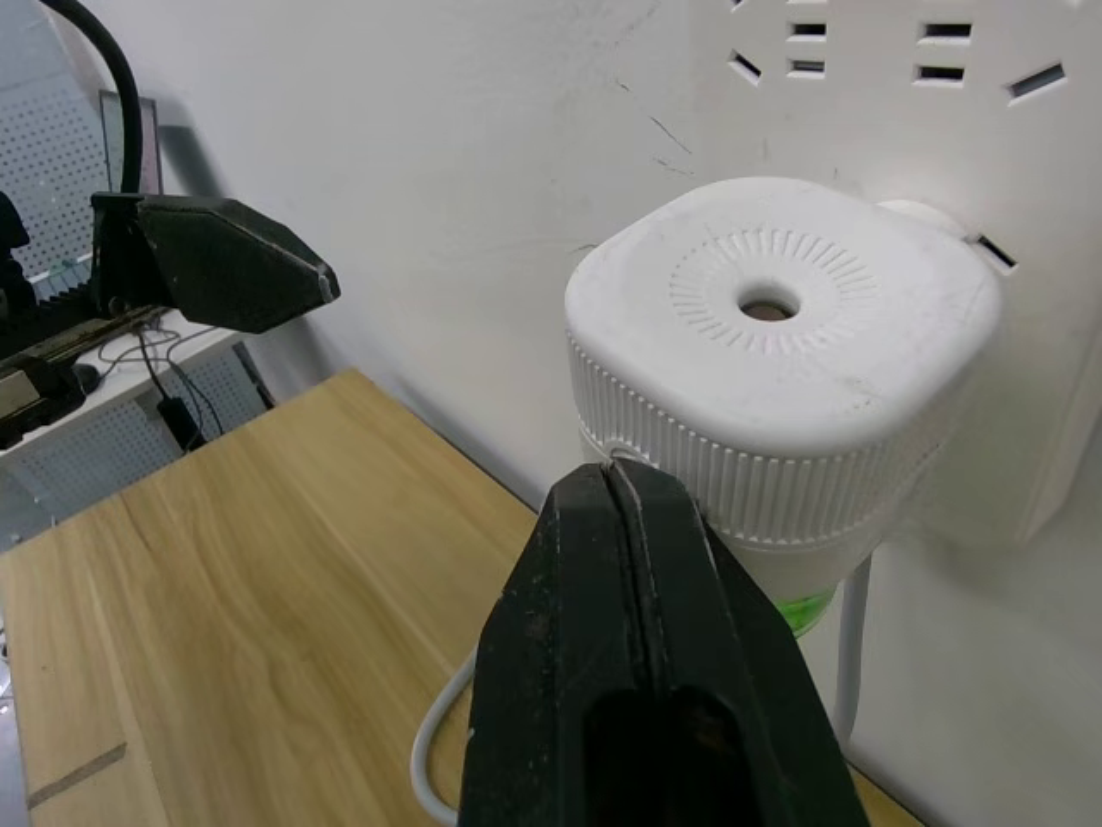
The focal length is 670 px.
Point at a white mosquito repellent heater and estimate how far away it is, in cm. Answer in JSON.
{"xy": [779, 335], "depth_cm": 8.9}
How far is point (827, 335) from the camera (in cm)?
8.9
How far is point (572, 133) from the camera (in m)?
0.236
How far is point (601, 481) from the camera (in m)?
0.087
